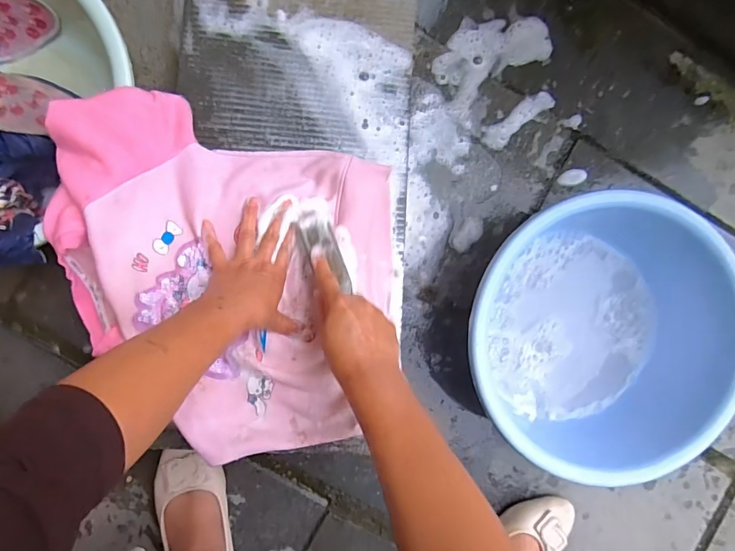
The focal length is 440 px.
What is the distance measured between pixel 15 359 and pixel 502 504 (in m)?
0.734

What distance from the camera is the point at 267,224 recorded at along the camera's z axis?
0.524m

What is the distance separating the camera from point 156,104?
48.2 centimetres

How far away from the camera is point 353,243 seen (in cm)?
53.9

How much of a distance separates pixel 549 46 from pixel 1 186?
0.749 metres

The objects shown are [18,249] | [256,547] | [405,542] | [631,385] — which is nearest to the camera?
[405,542]

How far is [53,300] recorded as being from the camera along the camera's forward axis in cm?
56.8

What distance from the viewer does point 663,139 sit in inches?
28.11

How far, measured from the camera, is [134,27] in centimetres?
58.0

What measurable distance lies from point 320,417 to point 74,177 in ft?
1.262

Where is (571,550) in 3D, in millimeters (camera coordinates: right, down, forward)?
(304, 414, 699)

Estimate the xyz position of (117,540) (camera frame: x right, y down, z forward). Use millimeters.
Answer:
(-345, 365, 577)

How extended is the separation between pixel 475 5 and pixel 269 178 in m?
0.413

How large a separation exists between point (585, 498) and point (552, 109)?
57.9cm

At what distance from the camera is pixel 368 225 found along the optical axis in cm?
54.7

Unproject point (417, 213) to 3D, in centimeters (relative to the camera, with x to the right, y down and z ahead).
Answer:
(6.8, -8.8, 64.2)

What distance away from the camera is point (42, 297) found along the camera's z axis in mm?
561

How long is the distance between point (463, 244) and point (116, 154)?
46.6cm

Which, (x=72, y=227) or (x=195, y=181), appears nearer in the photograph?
(x=72, y=227)

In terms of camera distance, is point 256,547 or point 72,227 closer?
point 72,227

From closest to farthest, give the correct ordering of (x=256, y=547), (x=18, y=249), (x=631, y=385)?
(x=18, y=249) < (x=256, y=547) < (x=631, y=385)

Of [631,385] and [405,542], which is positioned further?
[631,385]

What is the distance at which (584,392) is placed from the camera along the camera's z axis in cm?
67.9
